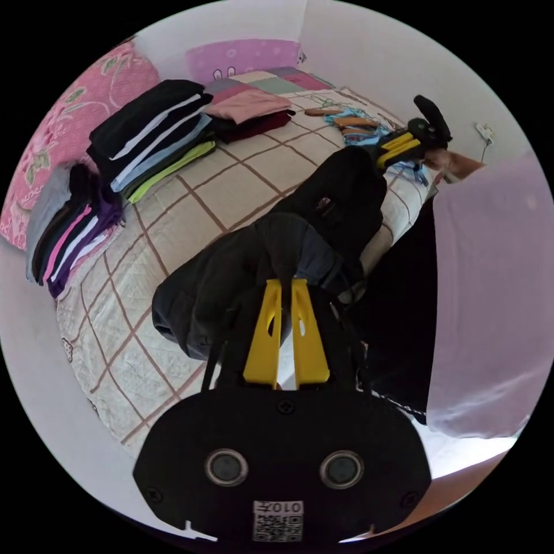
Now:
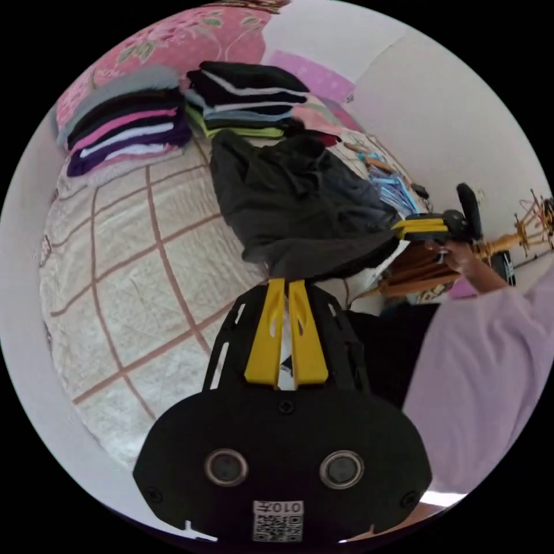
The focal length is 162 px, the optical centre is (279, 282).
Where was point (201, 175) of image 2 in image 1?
[141, 249]
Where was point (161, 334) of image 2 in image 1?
[159, 398]
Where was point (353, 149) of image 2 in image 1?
[318, 114]
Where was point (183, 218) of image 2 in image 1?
[140, 304]
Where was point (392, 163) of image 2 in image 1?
[376, 112]
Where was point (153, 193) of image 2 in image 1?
[115, 284]
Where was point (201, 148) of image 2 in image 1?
[137, 210]
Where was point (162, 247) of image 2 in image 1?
[135, 335]
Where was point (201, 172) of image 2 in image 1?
[141, 245]
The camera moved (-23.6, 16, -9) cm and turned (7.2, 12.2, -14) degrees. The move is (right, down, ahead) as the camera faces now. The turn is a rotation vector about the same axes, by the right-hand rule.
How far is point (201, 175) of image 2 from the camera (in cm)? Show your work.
Same point in image 1: (141, 249)
Lens distortion: too large to triangulate
Depth ≈ 40.4 cm
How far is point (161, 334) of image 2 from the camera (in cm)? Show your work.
Same point in image 1: (159, 398)
Lens distortion: too large to triangulate
Depth ≈ 28.3 cm
